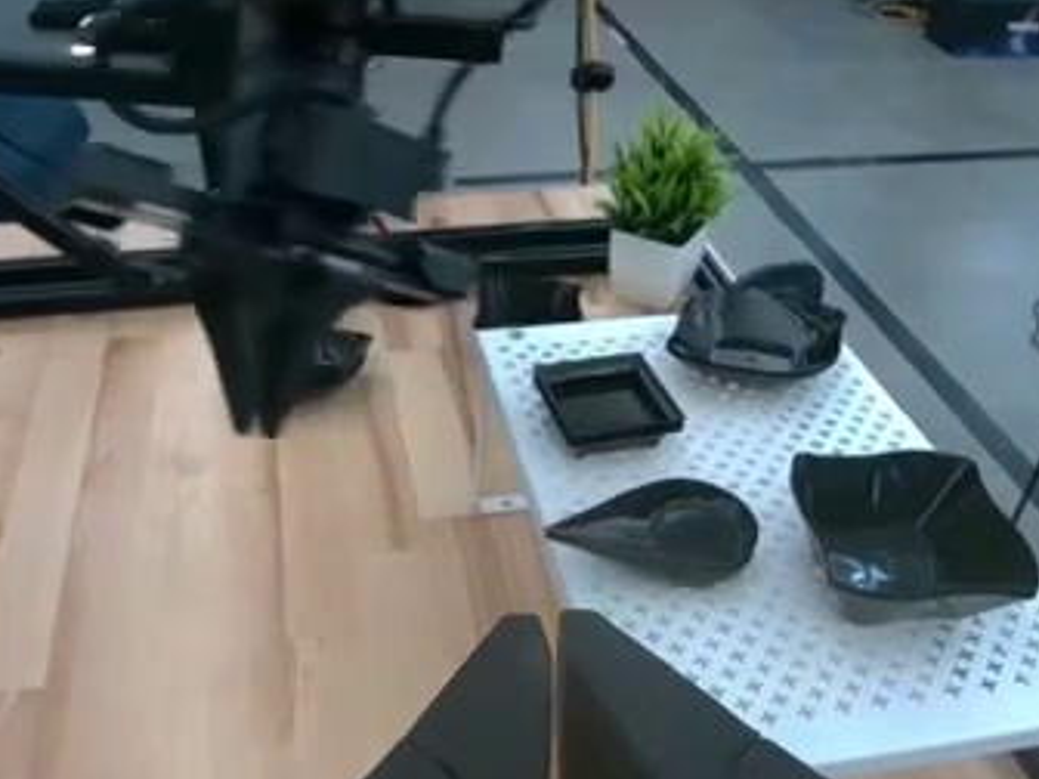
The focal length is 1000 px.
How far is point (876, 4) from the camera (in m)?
4.511
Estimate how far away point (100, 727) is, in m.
0.549
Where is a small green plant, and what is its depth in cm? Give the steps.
Location: (669, 168)
Endpoints: (619, 228), (710, 136)
Apparent span = √((710 − 619)² + (228 − 136)²) = 129 px
True span ≈ 10.3 cm
Depth = focal length × true span / apparent span = 1000 × 10.3 / 129 = 79.8 cm
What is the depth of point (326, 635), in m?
0.600
